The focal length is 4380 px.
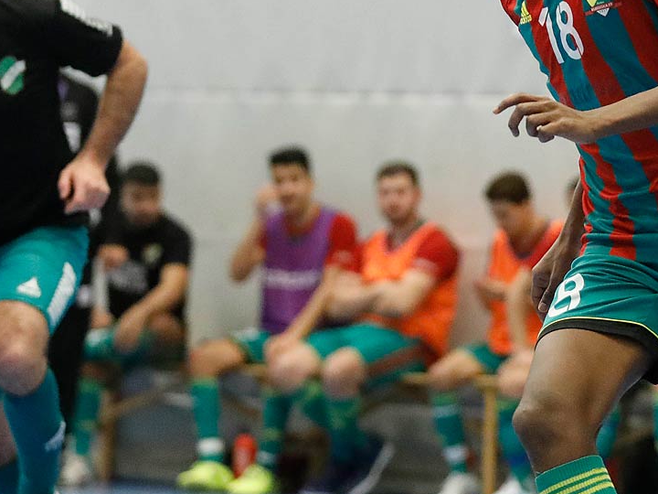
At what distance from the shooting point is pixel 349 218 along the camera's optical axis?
28.3 m

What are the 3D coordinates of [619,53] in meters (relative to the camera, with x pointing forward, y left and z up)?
(8.82, -0.59, 0.39)

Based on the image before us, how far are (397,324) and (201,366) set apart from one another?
4.55 ft

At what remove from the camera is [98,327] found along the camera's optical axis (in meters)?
28.9

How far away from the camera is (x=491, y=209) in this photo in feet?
87.5

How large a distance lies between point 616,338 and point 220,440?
20.4m

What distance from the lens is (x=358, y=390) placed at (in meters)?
27.0

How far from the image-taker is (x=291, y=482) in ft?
92.4

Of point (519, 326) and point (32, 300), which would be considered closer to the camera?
point (32, 300)

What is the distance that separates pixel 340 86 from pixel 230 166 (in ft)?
3.71

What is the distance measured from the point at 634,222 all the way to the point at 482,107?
19240mm

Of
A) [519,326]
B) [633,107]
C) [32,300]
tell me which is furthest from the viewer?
[519,326]

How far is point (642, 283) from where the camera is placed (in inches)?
345

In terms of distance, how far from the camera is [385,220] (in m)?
28.7

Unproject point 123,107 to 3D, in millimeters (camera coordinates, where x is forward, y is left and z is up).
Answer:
(13918, 651, 443)

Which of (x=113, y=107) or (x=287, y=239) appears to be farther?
(x=287, y=239)

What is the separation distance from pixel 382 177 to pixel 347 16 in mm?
2110

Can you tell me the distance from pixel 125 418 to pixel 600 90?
70.6 feet

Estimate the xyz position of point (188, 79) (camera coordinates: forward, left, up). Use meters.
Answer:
(30.16, 0.97, 1.15)

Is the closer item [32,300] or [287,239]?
[32,300]

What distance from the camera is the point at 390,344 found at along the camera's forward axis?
27216 mm

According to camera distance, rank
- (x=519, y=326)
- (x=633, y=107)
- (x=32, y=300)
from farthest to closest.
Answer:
1. (x=519, y=326)
2. (x=32, y=300)
3. (x=633, y=107)

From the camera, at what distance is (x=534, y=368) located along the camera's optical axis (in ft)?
27.8
